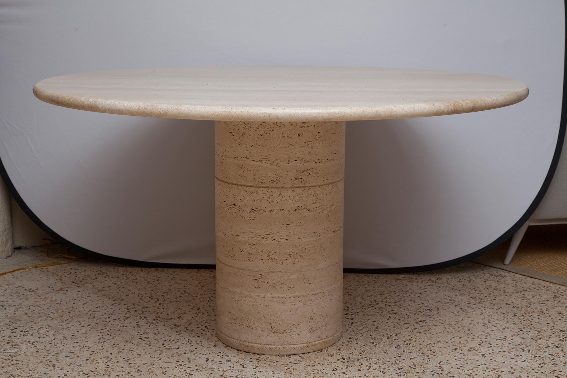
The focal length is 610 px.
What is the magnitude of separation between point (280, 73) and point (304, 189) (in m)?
0.54

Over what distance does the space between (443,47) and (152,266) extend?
5.78ft

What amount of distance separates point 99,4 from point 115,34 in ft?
0.49

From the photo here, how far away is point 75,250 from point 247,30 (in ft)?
4.80

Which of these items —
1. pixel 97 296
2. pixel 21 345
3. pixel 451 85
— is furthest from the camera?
pixel 97 296

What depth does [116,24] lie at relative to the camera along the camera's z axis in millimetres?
2836

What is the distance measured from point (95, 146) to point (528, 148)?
2093 mm

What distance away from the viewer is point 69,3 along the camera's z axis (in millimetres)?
2828

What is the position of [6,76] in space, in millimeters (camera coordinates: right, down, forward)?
(-1335, -542, 2922)

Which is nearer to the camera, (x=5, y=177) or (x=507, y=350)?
(x=507, y=350)

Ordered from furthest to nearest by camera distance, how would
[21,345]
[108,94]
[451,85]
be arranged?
1. [21,345]
2. [451,85]
3. [108,94]

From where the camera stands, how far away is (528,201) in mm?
2918

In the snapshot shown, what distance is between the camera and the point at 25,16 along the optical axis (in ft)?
9.36

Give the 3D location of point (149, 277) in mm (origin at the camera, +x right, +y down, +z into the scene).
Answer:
(-642, 425, 2900)

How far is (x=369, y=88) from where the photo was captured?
175 cm

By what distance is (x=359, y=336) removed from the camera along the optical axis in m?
2.28

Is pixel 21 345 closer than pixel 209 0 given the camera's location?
Yes

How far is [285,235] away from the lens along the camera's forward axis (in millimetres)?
2033

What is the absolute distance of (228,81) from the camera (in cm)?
196

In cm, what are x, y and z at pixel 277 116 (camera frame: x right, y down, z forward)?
(-1, -16, 133)

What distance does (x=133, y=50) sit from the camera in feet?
9.38

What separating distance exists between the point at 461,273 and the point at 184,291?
1.33m

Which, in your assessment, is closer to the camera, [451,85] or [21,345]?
[451,85]
